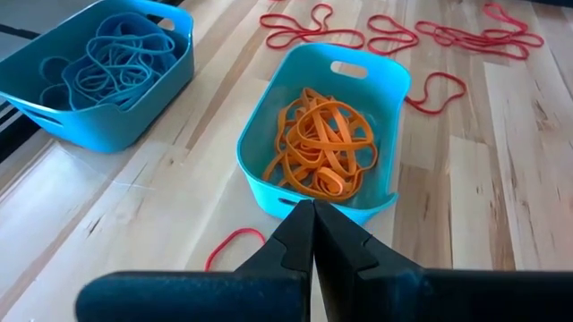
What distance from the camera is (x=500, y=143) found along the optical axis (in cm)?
27.5

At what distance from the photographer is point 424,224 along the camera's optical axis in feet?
0.728

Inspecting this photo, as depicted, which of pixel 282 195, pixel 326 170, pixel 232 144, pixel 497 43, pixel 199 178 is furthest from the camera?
pixel 497 43

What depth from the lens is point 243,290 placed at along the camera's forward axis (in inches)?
1.38

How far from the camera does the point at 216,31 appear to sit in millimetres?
364

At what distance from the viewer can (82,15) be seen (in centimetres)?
26.3

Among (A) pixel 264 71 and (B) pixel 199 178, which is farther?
(A) pixel 264 71

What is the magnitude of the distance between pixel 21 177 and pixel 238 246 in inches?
7.31

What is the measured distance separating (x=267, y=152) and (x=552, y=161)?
0.262 m

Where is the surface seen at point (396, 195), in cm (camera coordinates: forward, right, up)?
(17.2, 6.4, -1.9)

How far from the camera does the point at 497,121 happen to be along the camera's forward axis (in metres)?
0.292

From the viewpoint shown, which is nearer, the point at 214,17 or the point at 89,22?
the point at 89,22

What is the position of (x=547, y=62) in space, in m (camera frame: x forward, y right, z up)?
(0.358, 0.323, 0.126)

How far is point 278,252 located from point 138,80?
256 millimetres

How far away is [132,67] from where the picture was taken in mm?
260

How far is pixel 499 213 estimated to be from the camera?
9.07 inches

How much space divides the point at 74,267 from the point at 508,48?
1.682 feet
